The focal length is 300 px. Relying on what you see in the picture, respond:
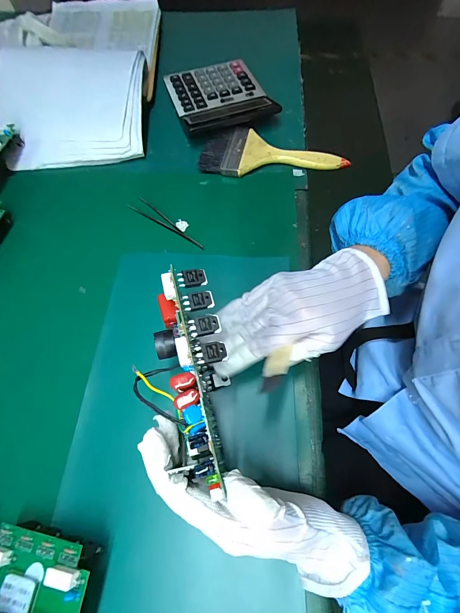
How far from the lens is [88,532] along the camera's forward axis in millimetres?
278

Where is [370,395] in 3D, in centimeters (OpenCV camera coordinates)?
(17.3, 11.1, 37.4)

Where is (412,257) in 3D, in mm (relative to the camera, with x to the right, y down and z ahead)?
(174, -47, 290)

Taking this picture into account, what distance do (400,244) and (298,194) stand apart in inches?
7.34

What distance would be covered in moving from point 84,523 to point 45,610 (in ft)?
0.220

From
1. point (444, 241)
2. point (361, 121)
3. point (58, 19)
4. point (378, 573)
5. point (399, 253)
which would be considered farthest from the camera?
point (361, 121)

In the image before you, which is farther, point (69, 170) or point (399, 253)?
point (69, 170)

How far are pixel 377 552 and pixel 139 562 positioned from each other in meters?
0.203

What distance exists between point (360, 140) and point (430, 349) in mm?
1162

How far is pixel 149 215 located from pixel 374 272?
0.965 feet

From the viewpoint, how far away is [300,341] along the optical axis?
10.72 inches

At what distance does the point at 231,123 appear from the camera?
463 mm

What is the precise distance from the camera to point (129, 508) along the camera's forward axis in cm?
29.7

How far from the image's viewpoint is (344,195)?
1.248 metres

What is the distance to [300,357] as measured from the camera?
0.275 m

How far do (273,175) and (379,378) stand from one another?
31.3 centimetres

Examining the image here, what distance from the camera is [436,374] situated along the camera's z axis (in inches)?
9.66

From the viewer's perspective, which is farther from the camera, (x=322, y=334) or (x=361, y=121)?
(x=361, y=121)

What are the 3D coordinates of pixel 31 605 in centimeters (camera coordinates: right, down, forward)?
(-14.4, 21.6, 21.8)

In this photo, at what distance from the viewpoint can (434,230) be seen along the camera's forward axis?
11.95 inches

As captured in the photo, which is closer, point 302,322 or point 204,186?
point 302,322

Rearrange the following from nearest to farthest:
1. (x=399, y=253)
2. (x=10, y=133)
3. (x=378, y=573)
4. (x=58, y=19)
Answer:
(x=378, y=573) → (x=399, y=253) → (x=10, y=133) → (x=58, y=19)

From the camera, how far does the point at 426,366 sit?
0.260 meters
